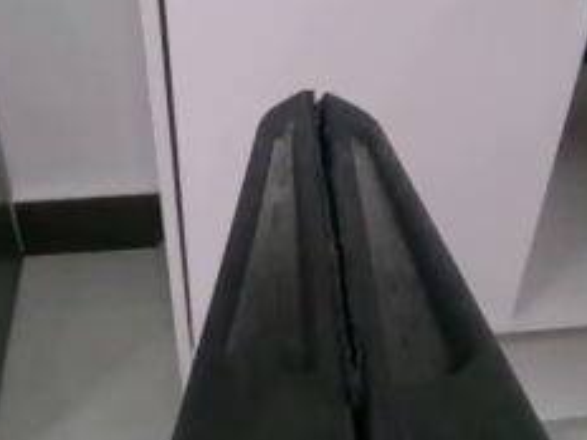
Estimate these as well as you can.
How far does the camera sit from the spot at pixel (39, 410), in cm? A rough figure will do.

75 cm.

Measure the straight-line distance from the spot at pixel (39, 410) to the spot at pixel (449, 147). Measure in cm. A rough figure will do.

45 cm.

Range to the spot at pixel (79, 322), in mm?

809 mm.

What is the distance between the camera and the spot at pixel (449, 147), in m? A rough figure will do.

0.51 m.

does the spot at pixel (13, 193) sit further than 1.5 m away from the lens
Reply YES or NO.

NO.

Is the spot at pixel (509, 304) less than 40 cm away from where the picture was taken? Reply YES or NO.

NO.

